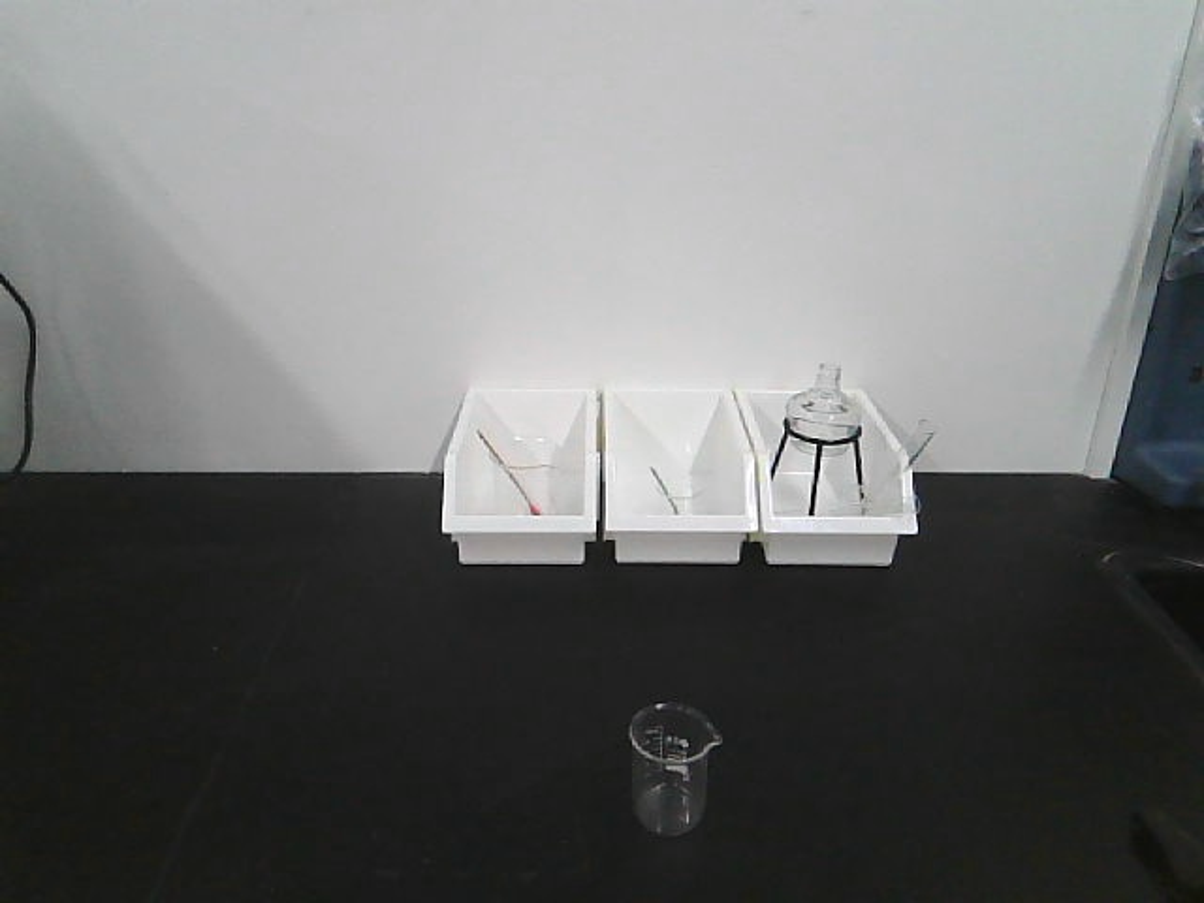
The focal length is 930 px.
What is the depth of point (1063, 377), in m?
1.108
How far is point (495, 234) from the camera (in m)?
1.035
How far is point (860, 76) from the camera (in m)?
0.967
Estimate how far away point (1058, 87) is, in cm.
97.1
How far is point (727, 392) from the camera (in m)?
1.099
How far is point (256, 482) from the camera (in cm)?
113.9
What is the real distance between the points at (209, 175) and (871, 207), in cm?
73.0
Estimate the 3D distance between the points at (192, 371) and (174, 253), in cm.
14.2
